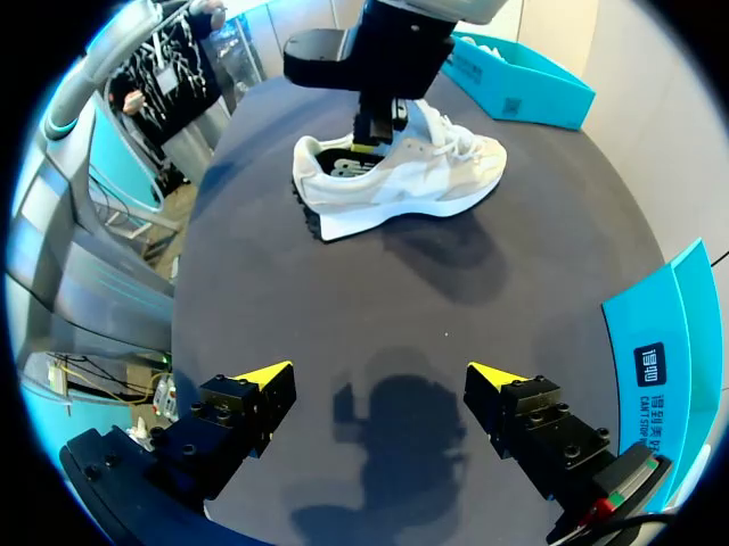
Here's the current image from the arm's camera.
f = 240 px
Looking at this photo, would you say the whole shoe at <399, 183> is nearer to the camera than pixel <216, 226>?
Yes

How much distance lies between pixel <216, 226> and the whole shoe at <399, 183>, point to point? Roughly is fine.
Approx. 0.31 m

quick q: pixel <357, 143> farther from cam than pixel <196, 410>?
Yes

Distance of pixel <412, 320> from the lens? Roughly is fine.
Approx. 0.25 m

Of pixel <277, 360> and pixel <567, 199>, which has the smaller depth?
Pixel <277, 360>

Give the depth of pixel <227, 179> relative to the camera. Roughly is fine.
Approx. 0.38 m

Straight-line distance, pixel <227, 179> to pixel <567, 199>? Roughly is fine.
Approx. 0.63 m

